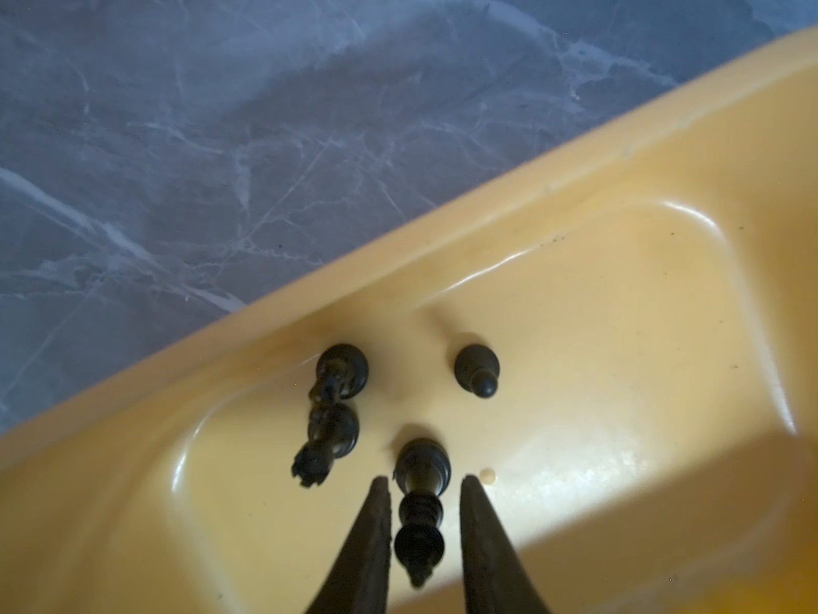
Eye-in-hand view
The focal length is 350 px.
(1) In which direction and by how much should the end effector translate sideways to align with the yellow tray at (688, 275), in m?
Solution: right 0.092 meters
(2) Moving forward 0.02 meters along where it's aimed, does the hand stay short of the yellow tray at (688, 275)?
Solution: yes
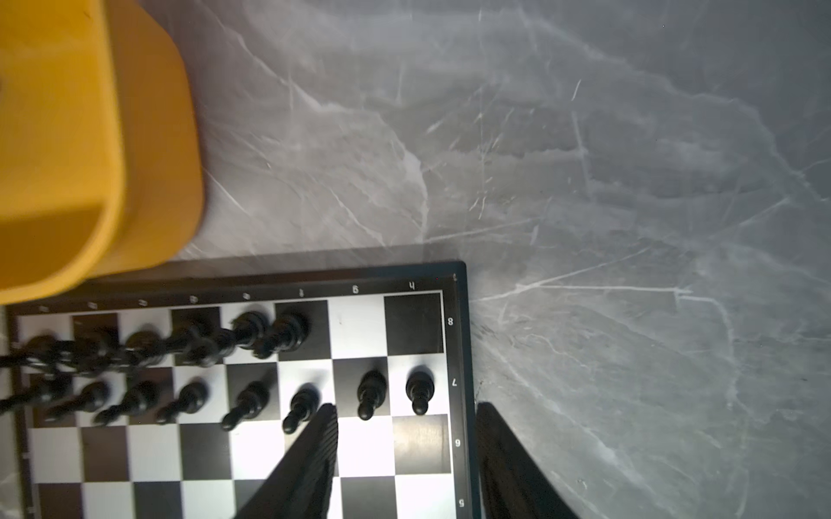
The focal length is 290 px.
(3) In which direction and by how much should the end effector translate sideways to align with the black pawn at (373, 382), in m?
Solution: left 0.016 meters
(4) Moving forward 0.14 meters along where it's aimed, does the hand stay short of the board at (388, 316)?
Solution: no
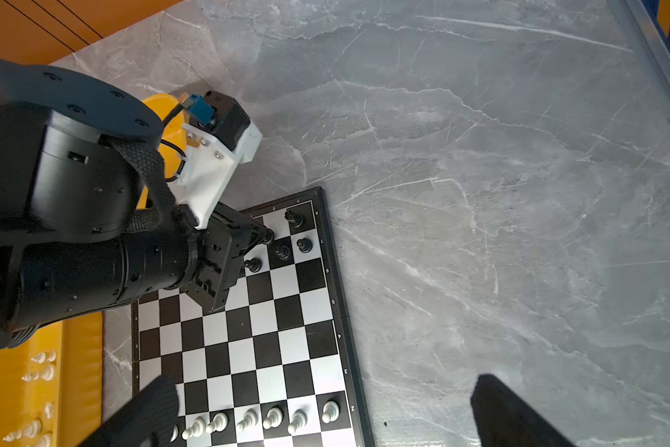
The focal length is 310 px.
(5) In which direction and by how much should the end effector translate sideways to align with the black pawn at (296, 218), in m?
Solution: left 0.029 meters
(6) Moving forward 0.18 meters along where it's aimed, does the hand stay short of the black pawn at (296, 218)?
Solution: yes
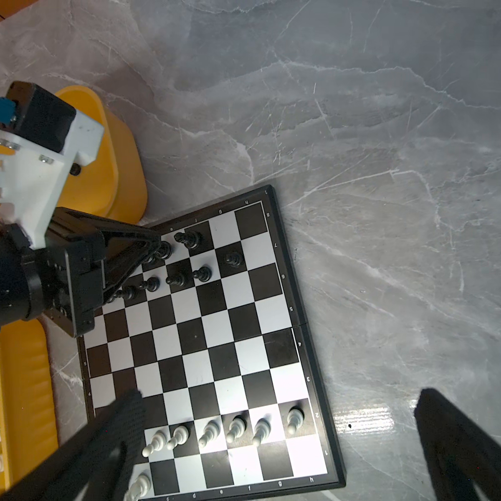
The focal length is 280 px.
(7) In which direction and by how much should the end effector translate sideways to align with the black pawn at (203, 274), in m?
Solution: left 0.078 meters
(8) Moving forward 0.5 meters along where it's aimed, does the hand stay short of the black chessman at (189, 239)?
Solution: no
